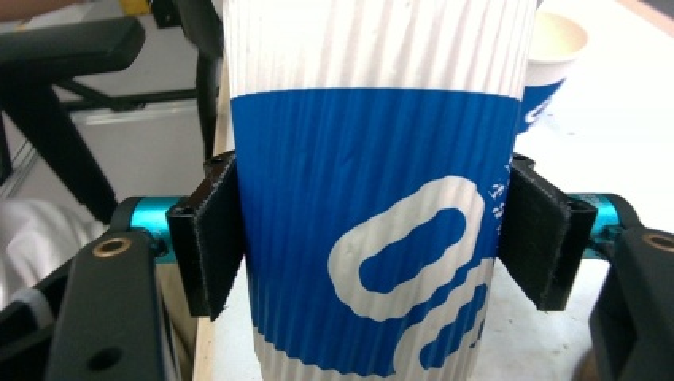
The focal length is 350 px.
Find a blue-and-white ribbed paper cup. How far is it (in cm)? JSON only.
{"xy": [377, 83], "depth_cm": 6.0}
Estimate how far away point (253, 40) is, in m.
0.07
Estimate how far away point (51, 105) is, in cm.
39.1
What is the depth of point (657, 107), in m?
0.32
